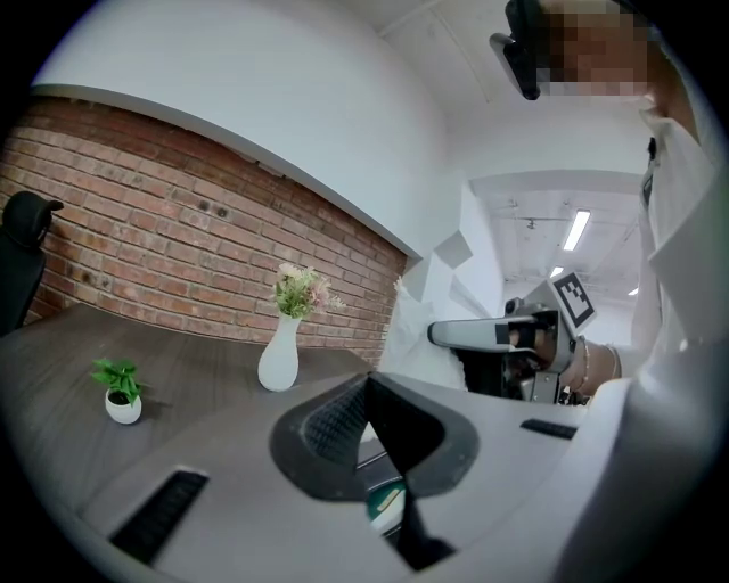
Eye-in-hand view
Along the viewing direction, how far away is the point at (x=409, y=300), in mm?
168 millimeters
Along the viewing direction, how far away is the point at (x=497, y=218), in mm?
2252 millimeters
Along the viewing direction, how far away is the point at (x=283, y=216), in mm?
624 millimeters
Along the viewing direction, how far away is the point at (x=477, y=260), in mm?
1935 millimeters
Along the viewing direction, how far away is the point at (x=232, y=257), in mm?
524 millimeters
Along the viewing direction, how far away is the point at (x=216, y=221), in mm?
465 millimeters
